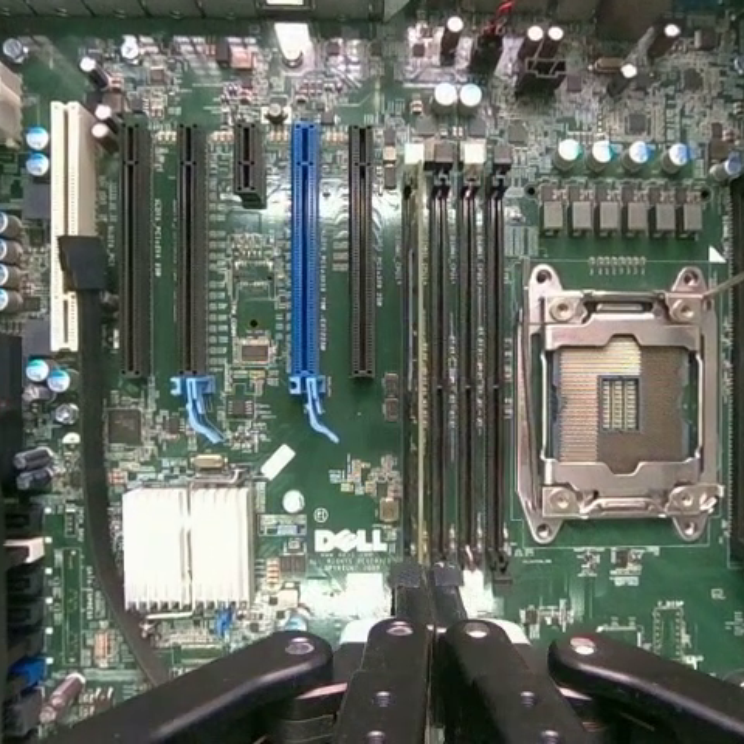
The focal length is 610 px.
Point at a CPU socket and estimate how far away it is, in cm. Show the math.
Position in the image: (616, 405)
Opposite edges: (615, 292), (619, 518)
Span in pixels = √((619 − 615)² + (518 − 292)²) = 226 px
True span ≈ 8.3 cm
Distance = focal length × true span ÷ span in pixels = 610 × 8.3 ÷ 226 = 22.4 cm
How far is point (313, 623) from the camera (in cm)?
22.4
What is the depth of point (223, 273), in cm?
22.3
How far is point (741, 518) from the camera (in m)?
0.225
